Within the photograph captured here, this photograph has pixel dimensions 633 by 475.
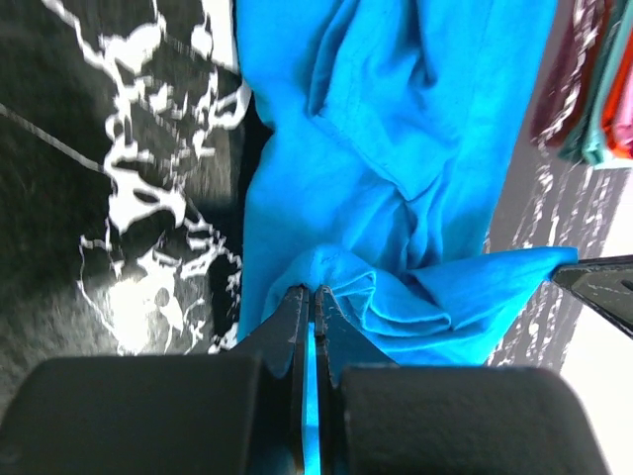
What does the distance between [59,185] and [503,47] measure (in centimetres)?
24.1

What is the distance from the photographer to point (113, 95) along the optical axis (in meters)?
0.125

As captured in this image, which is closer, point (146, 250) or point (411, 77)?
point (146, 250)

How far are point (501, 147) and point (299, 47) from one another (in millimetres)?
166

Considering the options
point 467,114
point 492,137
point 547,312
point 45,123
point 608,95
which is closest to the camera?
point 45,123

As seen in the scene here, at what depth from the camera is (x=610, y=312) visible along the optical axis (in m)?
0.228

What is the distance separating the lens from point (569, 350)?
2.052 ft

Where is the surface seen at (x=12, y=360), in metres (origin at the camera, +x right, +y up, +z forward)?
(-0.106, -0.042, 0.133)

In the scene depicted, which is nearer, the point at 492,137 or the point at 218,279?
the point at 218,279

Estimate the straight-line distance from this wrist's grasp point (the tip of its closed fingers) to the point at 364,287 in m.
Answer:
0.032

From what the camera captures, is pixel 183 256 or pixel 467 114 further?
pixel 467 114

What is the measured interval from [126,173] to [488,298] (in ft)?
0.640

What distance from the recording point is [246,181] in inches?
6.52

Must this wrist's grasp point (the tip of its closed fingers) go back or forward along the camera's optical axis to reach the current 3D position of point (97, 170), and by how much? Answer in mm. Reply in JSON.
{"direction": "back", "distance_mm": 20}

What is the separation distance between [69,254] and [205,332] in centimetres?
6.8

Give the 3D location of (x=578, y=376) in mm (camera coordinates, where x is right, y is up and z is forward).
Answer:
(464, -241, 679)

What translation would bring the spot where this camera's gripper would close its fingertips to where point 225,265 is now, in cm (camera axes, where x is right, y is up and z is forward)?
(-4.0, 0.8, 2.3)

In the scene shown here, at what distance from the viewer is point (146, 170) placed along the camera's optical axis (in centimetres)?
13.9

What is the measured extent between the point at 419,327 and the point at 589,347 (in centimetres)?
61.6

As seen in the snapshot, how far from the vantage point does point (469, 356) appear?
0.746 ft

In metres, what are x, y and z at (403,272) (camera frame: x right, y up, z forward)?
(0.050, -0.018, 0.226)

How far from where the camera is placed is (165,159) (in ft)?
0.466

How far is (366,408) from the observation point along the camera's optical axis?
3.1 cm

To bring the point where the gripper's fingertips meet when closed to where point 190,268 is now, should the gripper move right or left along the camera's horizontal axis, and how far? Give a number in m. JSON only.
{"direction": "left", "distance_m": 0.052}

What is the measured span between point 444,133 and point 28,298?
0.208 metres

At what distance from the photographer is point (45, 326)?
0.135 m

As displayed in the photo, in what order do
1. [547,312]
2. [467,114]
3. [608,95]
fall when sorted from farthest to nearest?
[547,312] > [608,95] > [467,114]
